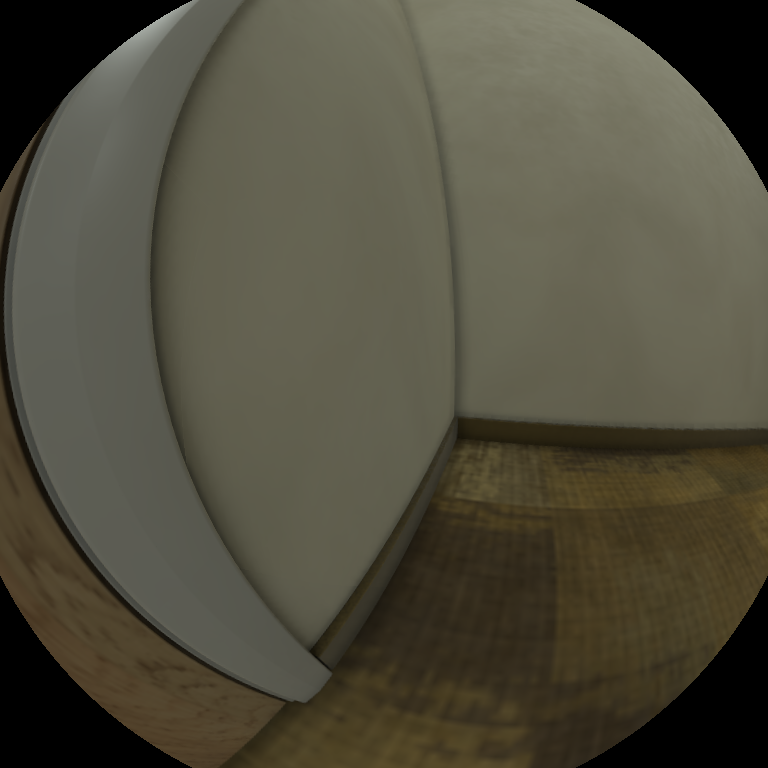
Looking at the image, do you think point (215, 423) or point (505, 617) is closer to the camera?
point (215, 423)

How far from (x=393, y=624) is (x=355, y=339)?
1.018 feet

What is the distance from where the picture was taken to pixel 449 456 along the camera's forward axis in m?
0.571

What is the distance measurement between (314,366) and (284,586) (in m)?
0.147

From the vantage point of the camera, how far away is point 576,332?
470mm

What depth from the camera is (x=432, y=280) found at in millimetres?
395

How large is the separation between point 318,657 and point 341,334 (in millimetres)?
278

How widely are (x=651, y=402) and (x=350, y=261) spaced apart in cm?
75.4

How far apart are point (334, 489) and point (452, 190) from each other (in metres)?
0.669

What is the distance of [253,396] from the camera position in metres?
0.112

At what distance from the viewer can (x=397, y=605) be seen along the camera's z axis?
231 millimetres

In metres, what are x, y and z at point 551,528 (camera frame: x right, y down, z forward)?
(0.268, 0.231, 0.308)

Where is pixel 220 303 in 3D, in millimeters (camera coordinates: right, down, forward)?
(-69, -34, 91)

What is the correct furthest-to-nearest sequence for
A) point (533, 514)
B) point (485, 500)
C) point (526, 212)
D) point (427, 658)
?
1. point (526, 212)
2. point (485, 500)
3. point (533, 514)
4. point (427, 658)

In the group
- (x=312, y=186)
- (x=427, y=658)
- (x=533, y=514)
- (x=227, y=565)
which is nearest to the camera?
(x=227, y=565)

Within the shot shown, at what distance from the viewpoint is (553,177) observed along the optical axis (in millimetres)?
378

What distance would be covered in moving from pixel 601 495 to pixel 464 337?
18.46 inches

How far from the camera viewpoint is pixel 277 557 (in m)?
0.122

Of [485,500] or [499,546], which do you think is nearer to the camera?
[499,546]

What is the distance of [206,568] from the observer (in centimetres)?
6.8

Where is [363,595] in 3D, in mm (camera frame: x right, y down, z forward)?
(-21, 216, 202)

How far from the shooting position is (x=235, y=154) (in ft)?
0.245

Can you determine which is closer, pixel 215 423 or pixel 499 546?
pixel 215 423
